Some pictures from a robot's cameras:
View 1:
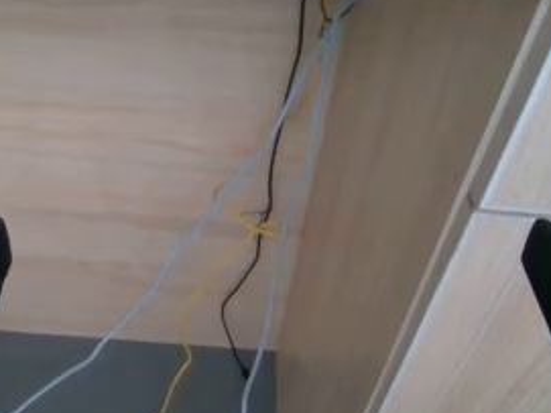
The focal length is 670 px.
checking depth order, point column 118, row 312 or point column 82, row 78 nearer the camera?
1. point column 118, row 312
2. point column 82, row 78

2. point column 82, row 78

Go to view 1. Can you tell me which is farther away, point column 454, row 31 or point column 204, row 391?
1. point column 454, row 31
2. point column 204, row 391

2. point column 204, row 391

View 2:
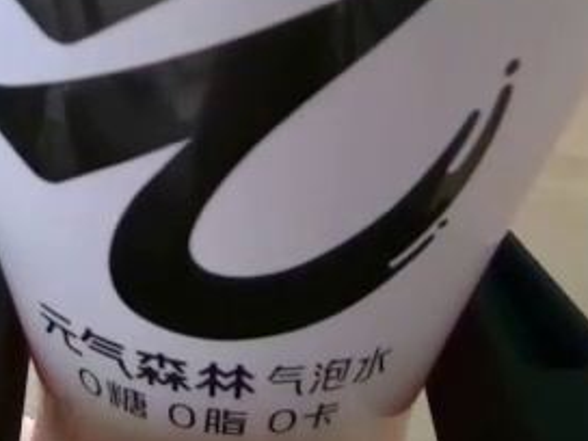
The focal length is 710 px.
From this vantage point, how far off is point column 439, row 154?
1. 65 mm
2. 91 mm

1. 65 mm

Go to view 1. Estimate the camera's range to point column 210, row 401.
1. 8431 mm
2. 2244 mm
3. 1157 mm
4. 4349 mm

3. 1157 mm

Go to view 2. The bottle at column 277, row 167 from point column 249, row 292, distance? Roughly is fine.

15 mm

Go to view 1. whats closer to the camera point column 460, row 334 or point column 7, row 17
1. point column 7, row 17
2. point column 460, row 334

2. point column 460, row 334

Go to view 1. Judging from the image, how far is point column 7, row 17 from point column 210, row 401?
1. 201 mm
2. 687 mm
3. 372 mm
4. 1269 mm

2. 687 mm

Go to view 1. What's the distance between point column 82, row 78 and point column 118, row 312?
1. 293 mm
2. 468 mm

2. 468 mm

